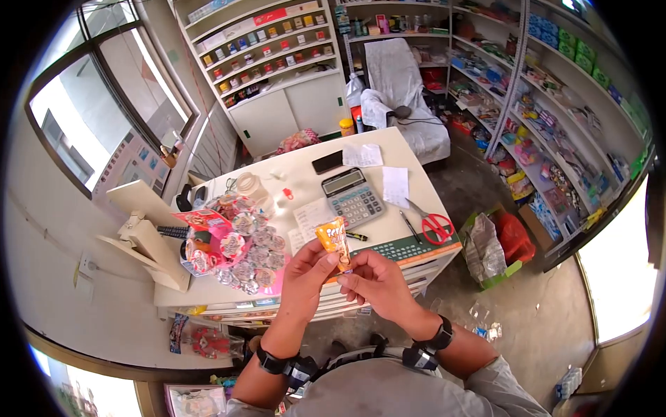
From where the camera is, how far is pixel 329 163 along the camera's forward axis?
0.812 metres

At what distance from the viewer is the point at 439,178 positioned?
6.495 feet

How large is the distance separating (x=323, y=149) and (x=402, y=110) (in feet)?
4.485

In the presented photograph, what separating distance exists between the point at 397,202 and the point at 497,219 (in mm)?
1178

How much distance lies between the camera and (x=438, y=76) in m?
2.128

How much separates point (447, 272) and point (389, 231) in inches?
42.74

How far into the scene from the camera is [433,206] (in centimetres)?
64.5

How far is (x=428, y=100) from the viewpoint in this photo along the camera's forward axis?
6.430ft

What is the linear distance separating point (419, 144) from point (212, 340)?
207.3 cm

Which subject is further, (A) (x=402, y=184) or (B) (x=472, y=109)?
(B) (x=472, y=109)

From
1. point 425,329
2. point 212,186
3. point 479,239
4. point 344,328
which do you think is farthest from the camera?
point 344,328

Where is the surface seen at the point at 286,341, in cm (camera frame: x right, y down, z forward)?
(-7.1, 20.3, 27.9)

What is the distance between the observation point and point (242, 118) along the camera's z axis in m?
2.006

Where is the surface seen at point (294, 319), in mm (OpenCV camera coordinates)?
(-57, 162, 283)

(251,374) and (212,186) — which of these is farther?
(212,186)

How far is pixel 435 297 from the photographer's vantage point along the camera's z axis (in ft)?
4.385

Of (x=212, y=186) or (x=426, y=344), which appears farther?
(x=212, y=186)

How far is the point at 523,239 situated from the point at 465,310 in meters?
0.662

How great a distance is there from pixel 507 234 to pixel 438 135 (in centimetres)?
99.9

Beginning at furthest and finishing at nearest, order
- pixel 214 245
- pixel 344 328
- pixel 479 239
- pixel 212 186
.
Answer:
1. pixel 344 328
2. pixel 479 239
3. pixel 212 186
4. pixel 214 245

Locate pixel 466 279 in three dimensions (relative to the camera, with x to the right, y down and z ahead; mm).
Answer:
(992, 522, 1320)

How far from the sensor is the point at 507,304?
114.0 centimetres

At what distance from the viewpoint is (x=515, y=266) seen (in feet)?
3.202
